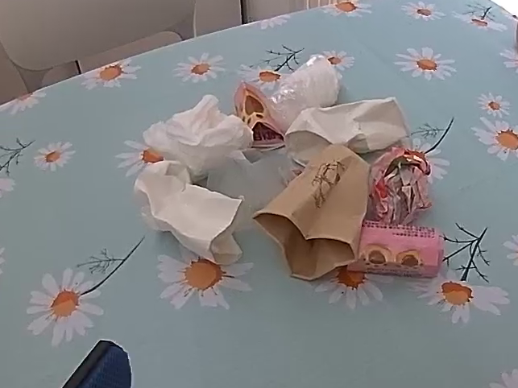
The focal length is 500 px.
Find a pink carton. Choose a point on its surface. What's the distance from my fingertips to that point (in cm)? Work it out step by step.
Where the fingertips would meet: pixel (326, 335), depth ≈ 13.1 cm
Pink carton: pixel (389, 247), depth ≈ 33.0 cm
Forward = object depth − fingertip depth = 33.0 − 13.1 = 19.9 cm
Right of the fingertips ≈ 4.2 cm
Down from the fingertips ≈ -0.7 cm
Distance = √(forward² + right² + down²) = √(19.9² + 4.2² + (-0.7)²) = 20.4 cm
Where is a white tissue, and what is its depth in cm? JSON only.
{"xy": [196, 215], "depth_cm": 32.4}
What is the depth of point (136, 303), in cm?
32.2
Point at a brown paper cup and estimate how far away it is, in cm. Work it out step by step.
Location: (312, 218)
Edges: (284, 256), (368, 175)
Size in the image = √((368 − 284)² + (256 − 175)²) = 117 px
Physical size ≈ 8.1 cm
Depth = focal length × physical size ÷ size in the image = 500 × 8.1 ÷ 117 = 34.6 cm
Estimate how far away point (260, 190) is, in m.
0.393
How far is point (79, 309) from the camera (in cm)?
31.4
